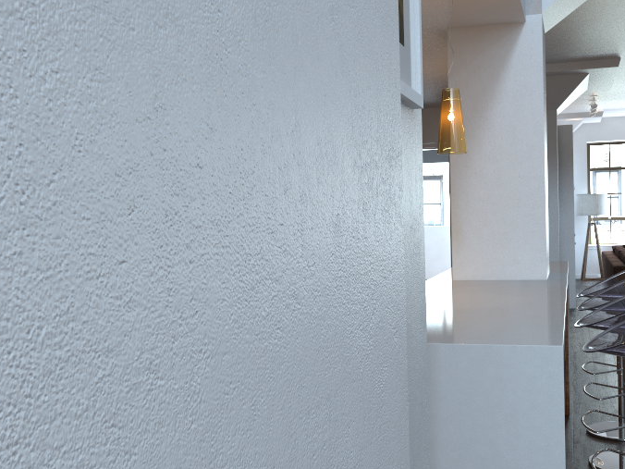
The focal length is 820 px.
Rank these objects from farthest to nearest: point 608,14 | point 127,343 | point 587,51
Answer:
1. point 587,51
2. point 608,14
3. point 127,343

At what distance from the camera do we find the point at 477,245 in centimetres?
532

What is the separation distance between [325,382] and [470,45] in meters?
5.04

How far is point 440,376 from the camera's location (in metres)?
2.78

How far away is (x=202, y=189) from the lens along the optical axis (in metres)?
0.37

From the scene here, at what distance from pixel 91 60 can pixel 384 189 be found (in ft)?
1.50

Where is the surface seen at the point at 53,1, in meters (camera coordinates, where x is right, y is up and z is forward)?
(-0.08, 0.07, 0.27)

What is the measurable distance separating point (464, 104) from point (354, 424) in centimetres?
491

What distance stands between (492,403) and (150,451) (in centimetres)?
254

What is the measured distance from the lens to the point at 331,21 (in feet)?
1.88

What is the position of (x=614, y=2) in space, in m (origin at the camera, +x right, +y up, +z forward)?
(2.48, 1.90, 6.70)

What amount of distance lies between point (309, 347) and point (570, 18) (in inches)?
290

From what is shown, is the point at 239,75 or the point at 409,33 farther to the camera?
the point at 409,33

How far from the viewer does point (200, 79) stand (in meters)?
0.37

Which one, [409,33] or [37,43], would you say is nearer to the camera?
[37,43]

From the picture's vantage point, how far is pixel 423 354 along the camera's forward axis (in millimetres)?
1463

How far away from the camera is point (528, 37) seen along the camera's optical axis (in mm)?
5187

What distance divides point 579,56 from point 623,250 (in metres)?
4.61

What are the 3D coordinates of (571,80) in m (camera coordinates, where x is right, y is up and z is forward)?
(3.09, 1.84, 9.74)

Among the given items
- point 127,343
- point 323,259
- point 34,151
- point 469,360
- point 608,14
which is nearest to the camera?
point 34,151

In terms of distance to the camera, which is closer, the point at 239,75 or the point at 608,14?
the point at 239,75

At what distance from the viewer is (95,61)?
0.29m

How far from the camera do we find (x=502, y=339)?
2812mm
